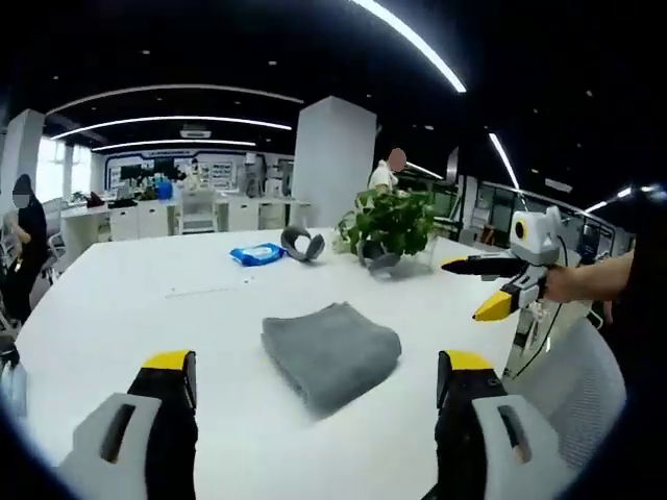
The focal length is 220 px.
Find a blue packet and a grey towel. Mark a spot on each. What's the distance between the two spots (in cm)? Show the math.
Blue packet: pixel (263, 254), depth ≈ 72.8 cm
Grey towel: pixel (331, 351), depth ≈ 30.2 cm
Offset across the image ≈ 26.1 cm
Depth offset = 72.8 − 30.2 = 42.6 cm
Distance = √(offset across the image² + depth offset²) = √(26.1² + 42.6²) = 50.0 cm
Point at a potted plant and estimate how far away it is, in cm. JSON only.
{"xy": [390, 224], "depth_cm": 75.2}
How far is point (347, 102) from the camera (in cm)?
320.2
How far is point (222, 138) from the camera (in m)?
5.18
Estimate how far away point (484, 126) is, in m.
2.67
